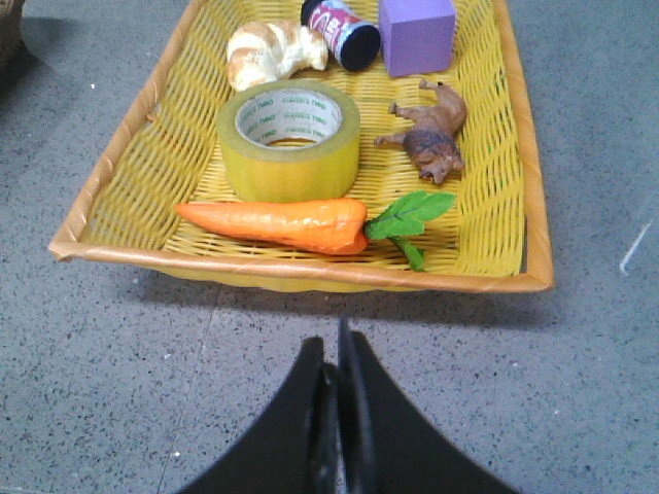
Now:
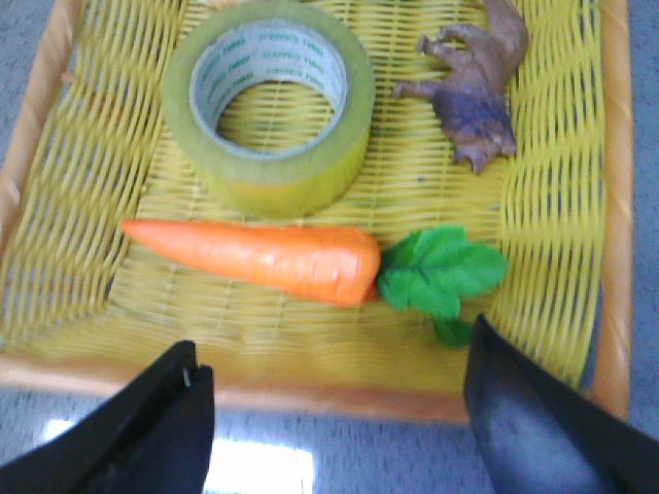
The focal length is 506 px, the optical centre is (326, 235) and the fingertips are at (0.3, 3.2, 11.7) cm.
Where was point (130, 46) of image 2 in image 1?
[192, 113]
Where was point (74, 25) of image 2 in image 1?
[159, 93]
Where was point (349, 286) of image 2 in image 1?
[344, 227]
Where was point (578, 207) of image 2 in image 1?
[506, 180]
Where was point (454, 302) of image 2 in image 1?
[420, 224]
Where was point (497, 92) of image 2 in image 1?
[446, 132]
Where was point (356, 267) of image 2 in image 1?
[349, 212]
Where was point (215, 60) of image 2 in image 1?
[252, 110]
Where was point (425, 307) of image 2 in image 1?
[399, 232]
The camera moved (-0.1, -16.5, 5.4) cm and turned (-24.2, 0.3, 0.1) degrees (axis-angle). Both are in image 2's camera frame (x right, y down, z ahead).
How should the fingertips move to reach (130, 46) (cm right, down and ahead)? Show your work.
Match in image 1: (192, 113)
Lens distortion: small
Corrected for the turn = (192, 113) rotated by (24.2, -0.3, -0.1) degrees = (157, -157)
Parallax in y = -157 − 46 = -203 px
Pixels from centre = -157 − 235 = -392 px
Depth = (focal length × move down − pixels from centre × move ahead) ÷ parallax = (506 × (-16.5) − (-392) × 5.4) ÷ (-203) = (-8349 − (-2116.8)) ÷ (-203) = -6232.2 ÷ (-203) = 30.7 cm
Right of the camera ≈ -11.8 cm
Down from the camera ≈ -11.3 cm
From the fingertips = (right, down, depth) − fingertips = (-11.8, -11.3, 30.7) − (0.3, 3.2, 11.7) = (-12.1, -14.5, 19.0) cm
Would closing now pinch that exact spot? no
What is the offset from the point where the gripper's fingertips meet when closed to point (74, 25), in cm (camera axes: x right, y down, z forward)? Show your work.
Match in image 1: (159, 93)
Lens distortion: small
Corrected for the turn = (159, 93) rotated by (24.2, -0.3, -0.1) degrees = (113, -188)
Parallax in y = -188 − 25 = -213 px
Pixels from centre = -188 − 235 = -423 px
Depth = (focal length × move down − pixels from centre × move ahead) ÷ parallax = (506 × (-16.5) − (-423) × 5.4) ÷ (-213) = (-8349 − (-2284.2)) ÷ (-213) = -6064.8 ÷ (-213) = 28.5 cm
Right of the camera ≈ -14.0 cm
Down from the camera ≈ -11.7 cm
From the fingertips = (right, down, depth) − fingertips = (-14.0, -11.7, 28.5) − (0.3, 3.2, 11.7) = (-14.3, -14.9, 16.8) cm
Would closing now pinch that exact spot? no
